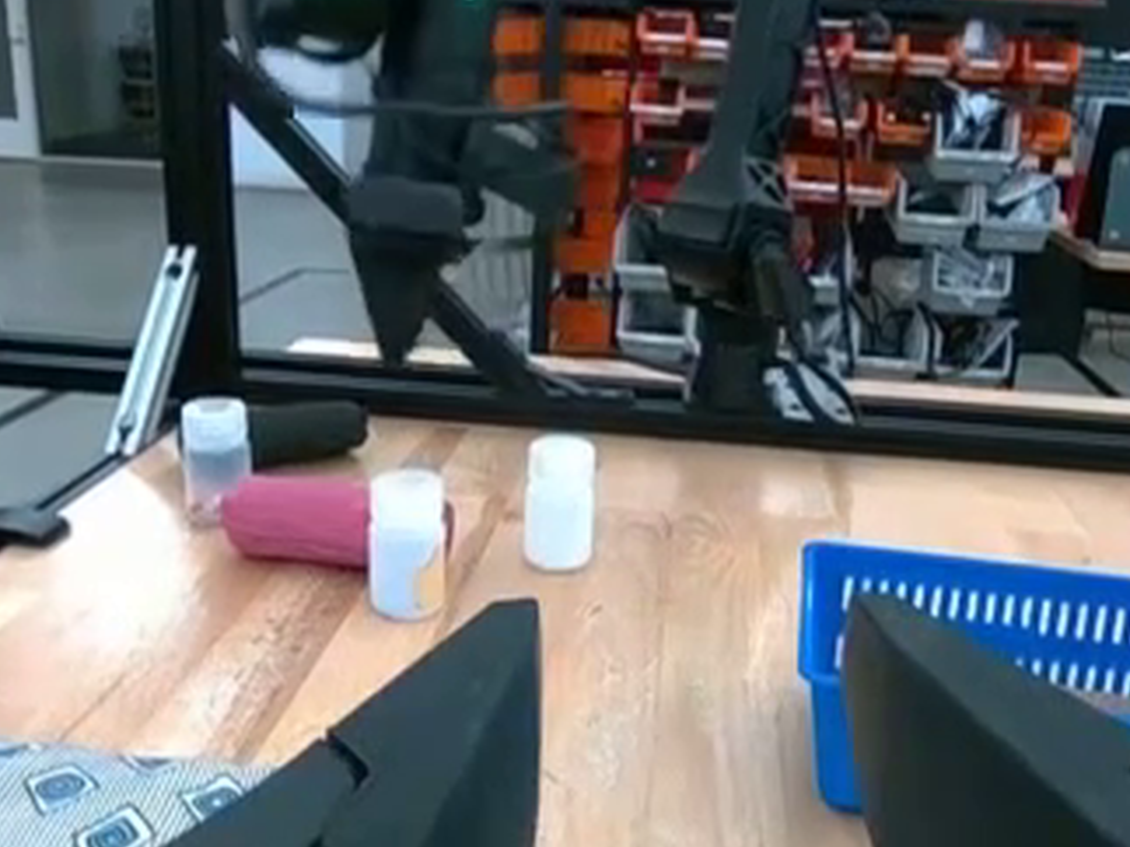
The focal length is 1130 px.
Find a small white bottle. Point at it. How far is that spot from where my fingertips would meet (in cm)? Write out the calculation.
Where the fingertips would meet: pixel (696, 640), depth ≈ 10.9 cm
Small white bottle: pixel (407, 568), depth ≈ 49.7 cm
Forward = object depth − fingertip depth = 49.7 − 10.9 = 38.8 cm
Right of the fingertips ≈ -9.0 cm
Down from the fingertips ≈ 3.5 cm
Distance = √(forward² + right² + down²) = √(38.8² + (-9.0)² + 3.5²) = 40.0 cm
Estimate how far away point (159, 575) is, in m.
0.54
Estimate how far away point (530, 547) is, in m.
0.57
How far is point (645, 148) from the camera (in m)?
2.32
